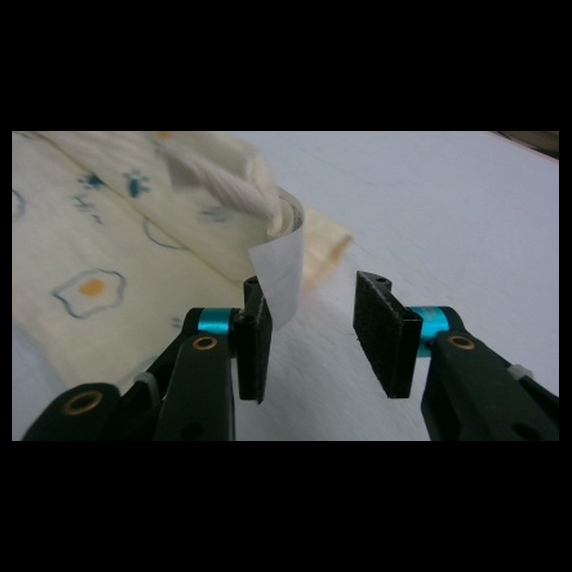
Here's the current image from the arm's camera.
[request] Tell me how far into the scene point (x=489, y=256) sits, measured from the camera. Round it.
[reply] 7in.
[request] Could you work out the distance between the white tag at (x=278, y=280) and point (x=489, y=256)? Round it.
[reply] 7in.
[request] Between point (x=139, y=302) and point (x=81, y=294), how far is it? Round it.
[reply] 1in.
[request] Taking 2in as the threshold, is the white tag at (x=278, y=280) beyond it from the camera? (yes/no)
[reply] Yes.
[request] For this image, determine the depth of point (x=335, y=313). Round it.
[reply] 6in.
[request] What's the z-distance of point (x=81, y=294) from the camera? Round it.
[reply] 5in.
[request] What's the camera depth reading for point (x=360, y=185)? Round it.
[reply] 9in.
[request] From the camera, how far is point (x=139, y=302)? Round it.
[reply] 5in.
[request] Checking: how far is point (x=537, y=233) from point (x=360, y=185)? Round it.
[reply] 5in.
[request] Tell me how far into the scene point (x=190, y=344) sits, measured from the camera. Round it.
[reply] 3in.
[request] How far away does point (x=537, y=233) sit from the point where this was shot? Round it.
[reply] 8in.
